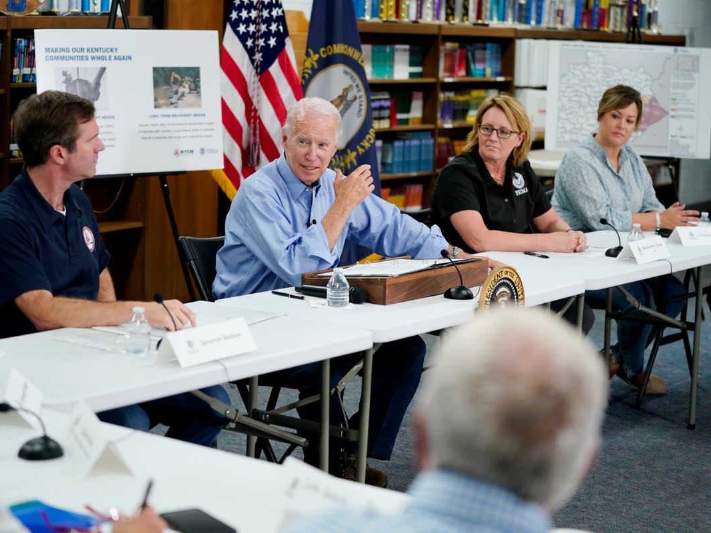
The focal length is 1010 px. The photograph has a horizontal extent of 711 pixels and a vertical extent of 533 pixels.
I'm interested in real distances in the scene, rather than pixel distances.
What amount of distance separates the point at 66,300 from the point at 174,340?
1.73 ft

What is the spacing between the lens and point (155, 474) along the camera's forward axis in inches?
66.8

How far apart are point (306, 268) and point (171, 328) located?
74 centimetres

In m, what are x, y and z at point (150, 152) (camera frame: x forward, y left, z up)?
(4.68, 0.95, 0.53)

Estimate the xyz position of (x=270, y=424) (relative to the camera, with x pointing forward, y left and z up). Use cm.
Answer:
(302, 26, -47)

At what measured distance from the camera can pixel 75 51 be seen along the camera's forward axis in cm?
439

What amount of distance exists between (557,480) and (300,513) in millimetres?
591

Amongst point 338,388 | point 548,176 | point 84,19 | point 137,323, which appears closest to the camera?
point 137,323

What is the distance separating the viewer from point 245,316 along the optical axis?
2769 millimetres

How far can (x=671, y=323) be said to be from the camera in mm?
4225

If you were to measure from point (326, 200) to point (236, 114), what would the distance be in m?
1.92

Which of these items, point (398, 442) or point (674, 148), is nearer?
point (398, 442)

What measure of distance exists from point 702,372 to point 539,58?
147 inches

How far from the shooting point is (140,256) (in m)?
5.81

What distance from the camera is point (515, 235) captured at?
3.96 metres

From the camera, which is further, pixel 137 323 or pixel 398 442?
pixel 398 442

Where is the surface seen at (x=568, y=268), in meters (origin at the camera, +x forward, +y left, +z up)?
(3.62, -0.76, -0.01)

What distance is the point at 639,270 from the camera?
3.66m

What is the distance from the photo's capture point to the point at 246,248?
334 cm

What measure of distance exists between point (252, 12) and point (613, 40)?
4769 millimetres

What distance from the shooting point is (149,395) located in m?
2.13

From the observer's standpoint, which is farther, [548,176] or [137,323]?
[548,176]

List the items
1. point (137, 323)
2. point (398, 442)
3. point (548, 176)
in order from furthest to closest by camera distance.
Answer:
point (548, 176)
point (398, 442)
point (137, 323)
